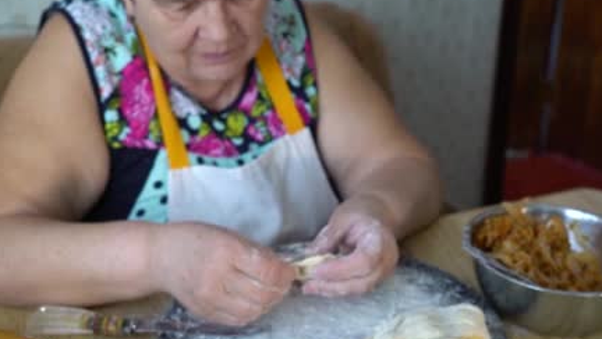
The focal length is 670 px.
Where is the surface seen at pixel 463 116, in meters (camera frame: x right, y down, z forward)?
(0.60, -0.20, 2.48)

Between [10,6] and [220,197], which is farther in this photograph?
[10,6]

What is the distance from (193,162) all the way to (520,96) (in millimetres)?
2555

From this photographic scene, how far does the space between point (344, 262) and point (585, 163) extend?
9.12 ft

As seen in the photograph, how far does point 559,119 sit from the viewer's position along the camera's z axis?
3.40 m

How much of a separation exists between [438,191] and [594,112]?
2.31 meters

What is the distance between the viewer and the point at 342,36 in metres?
1.75

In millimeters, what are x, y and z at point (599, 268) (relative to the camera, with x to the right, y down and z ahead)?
(430, 142, 967)

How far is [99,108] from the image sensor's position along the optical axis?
1.15m

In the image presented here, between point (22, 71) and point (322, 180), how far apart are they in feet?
1.88

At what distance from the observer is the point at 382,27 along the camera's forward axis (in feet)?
7.18

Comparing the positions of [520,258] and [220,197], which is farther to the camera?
[220,197]

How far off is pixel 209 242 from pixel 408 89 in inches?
62.7

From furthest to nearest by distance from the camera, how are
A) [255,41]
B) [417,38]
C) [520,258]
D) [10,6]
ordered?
[417,38] → [10,6] → [255,41] → [520,258]

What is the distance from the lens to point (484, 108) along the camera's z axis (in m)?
2.51

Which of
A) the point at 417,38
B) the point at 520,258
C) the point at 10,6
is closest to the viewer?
the point at 520,258

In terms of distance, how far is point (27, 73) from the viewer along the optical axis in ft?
3.69

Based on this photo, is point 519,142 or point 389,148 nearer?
point 389,148

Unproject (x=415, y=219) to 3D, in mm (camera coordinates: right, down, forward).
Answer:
(196, 85, 1144)

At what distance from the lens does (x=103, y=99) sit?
116 cm

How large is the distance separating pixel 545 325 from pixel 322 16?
3.60 feet

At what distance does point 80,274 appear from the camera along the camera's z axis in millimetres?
958

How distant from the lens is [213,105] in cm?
128
